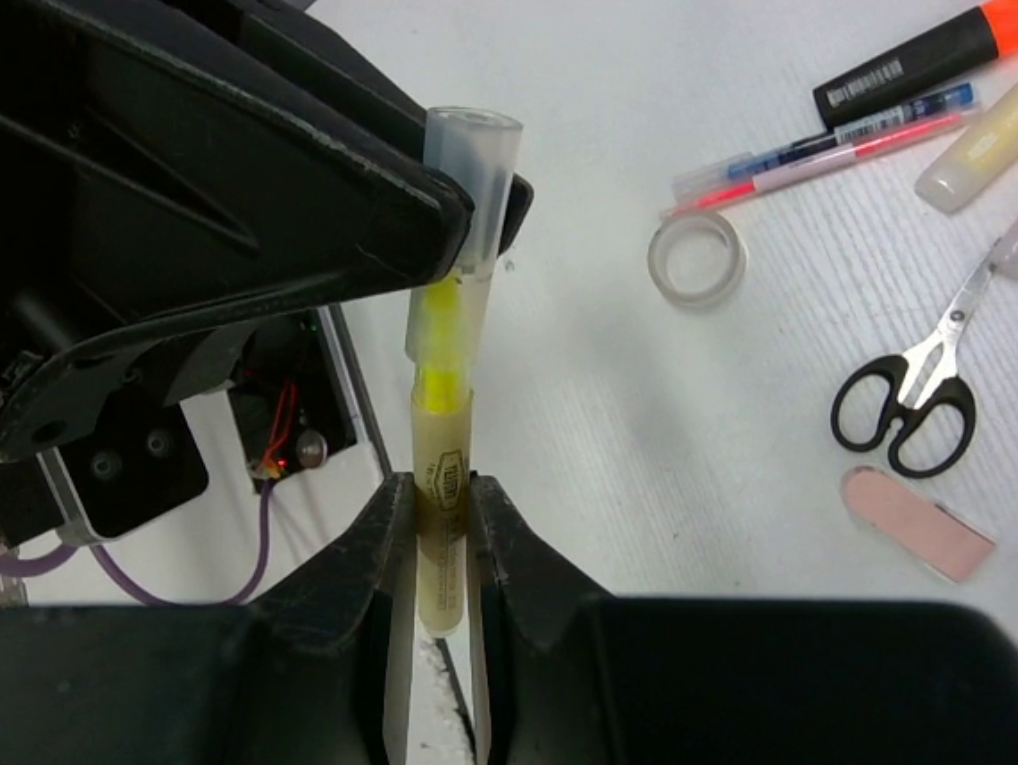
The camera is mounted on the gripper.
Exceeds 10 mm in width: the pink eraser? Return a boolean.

True

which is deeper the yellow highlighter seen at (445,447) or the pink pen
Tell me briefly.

The pink pen sits farther back.

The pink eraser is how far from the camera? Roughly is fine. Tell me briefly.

The depth is 308 mm.

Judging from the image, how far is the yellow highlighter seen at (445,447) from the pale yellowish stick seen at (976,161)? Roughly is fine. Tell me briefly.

Around 334 mm.

